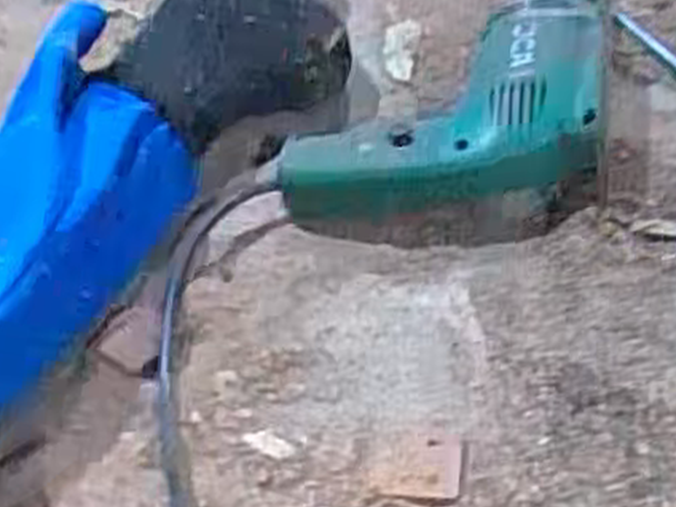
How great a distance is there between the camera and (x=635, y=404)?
52.1 cm

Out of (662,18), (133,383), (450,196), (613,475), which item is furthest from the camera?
(662,18)

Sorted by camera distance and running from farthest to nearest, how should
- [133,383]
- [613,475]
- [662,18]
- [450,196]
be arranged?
[662,18], [450,196], [133,383], [613,475]

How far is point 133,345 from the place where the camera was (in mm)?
587

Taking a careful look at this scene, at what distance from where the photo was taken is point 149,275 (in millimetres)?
615

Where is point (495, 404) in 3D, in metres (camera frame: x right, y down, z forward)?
(0.075, 0.072, 0.533)

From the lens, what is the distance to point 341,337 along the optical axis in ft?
1.913

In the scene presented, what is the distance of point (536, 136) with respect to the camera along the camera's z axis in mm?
624

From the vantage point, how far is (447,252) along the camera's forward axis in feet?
2.024

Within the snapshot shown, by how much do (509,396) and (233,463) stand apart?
0.441ft

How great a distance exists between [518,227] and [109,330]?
22.6cm

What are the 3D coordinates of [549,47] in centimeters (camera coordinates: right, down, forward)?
(12.1, -11.8, 63.7)

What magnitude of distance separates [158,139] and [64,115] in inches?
2.08

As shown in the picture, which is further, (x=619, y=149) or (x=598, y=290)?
(x=619, y=149)

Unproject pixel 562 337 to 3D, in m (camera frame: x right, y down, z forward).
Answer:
(0.113, 0.042, 0.563)

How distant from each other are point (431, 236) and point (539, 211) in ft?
0.203

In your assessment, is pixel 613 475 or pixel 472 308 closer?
pixel 613 475

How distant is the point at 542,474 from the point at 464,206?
0.179m

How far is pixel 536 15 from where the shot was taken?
26.15 inches

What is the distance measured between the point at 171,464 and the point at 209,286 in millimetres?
116

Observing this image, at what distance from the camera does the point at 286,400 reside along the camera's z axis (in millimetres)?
554

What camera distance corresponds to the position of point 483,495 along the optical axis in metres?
0.495
